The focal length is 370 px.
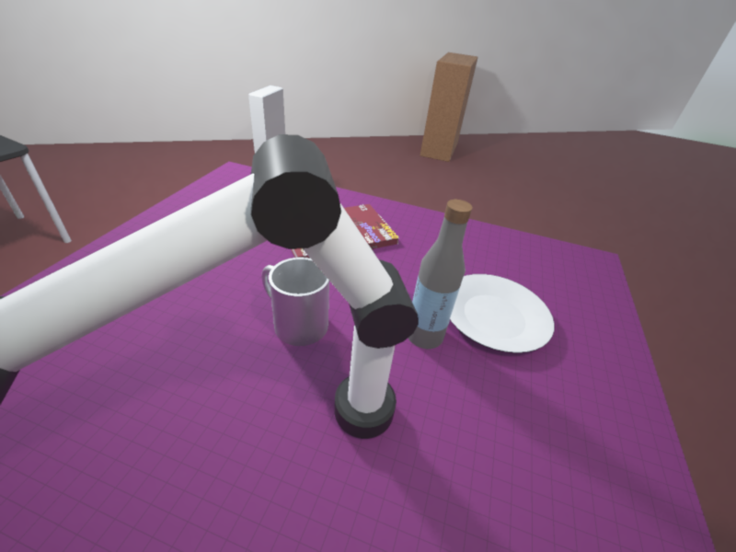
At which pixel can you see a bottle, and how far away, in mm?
(441,278), 486 mm

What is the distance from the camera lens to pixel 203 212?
0.24m

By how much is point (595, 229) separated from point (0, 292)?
305.3cm

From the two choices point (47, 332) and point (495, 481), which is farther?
point (495, 481)

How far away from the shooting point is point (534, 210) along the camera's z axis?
8.127 feet

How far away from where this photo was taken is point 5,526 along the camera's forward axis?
1.177 ft

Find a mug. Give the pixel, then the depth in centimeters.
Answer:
(298,310), 51.0 centimeters

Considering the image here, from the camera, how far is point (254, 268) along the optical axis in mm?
686

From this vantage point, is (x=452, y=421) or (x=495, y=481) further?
(x=452, y=421)

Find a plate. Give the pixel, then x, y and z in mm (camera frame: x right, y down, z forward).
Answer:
[501, 314], at (229, 65, 642)

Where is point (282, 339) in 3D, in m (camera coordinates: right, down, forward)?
(-0.126, 0.094, 0.557)

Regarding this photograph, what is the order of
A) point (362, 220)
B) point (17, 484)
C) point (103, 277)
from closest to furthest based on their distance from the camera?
point (103, 277) → point (17, 484) → point (362, 220)

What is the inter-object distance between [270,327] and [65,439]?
0.27 metres

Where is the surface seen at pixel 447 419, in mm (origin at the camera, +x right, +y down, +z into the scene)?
(103, 186, 486)

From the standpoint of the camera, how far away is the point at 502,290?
68.2cm

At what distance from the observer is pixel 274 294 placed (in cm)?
50.9

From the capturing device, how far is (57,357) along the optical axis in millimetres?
507

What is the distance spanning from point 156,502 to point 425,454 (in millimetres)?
293

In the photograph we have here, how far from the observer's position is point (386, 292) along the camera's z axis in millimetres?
330

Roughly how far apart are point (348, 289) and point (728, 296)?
2.46 m
